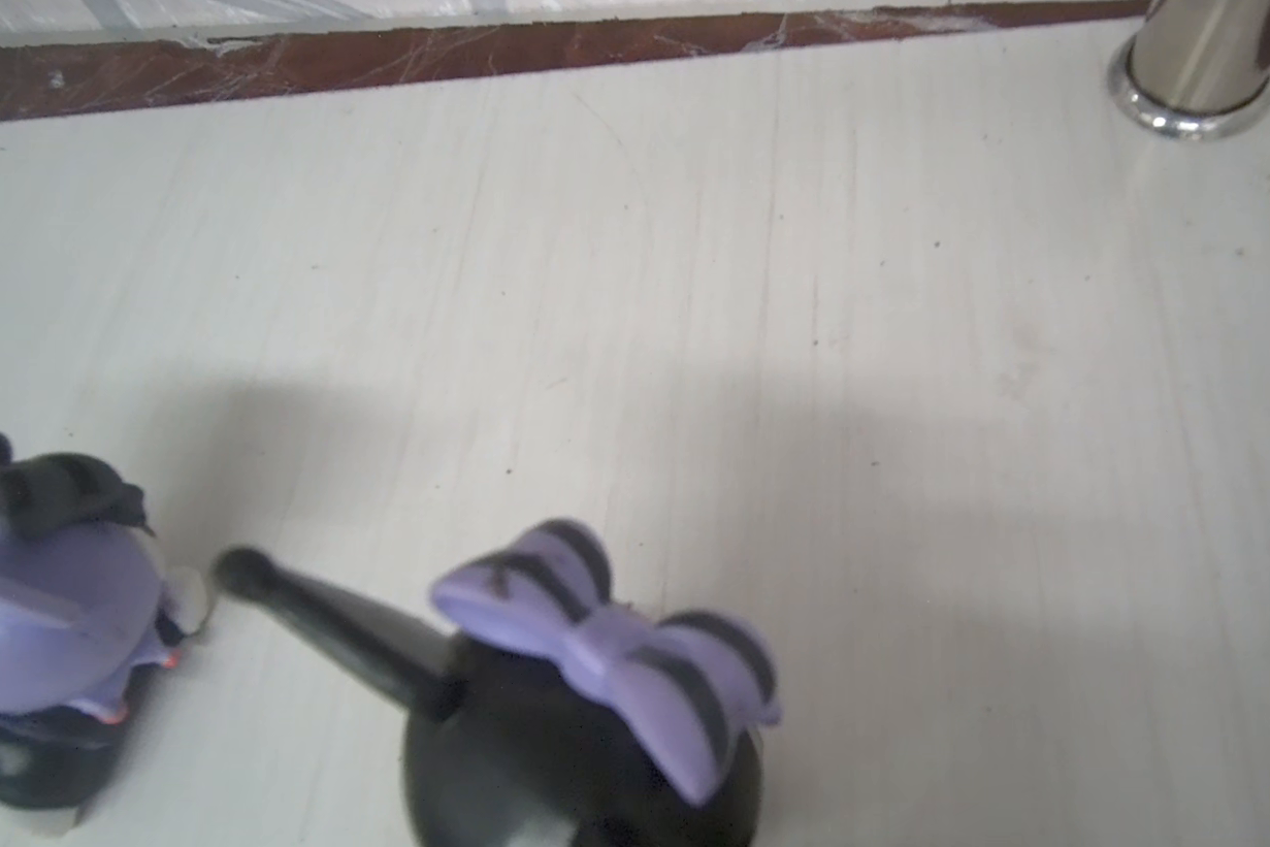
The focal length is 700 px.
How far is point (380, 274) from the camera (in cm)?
15.5
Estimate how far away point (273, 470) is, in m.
0.14
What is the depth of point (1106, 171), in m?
0.14
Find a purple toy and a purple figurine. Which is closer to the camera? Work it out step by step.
Purple toy: at (685, 680), depth ≈ 5.8 cm
Purple figurine: at (25, 597), depth ≈ 9.9 cm
Depths: 5.8 < 9.9
Closer: purple toy
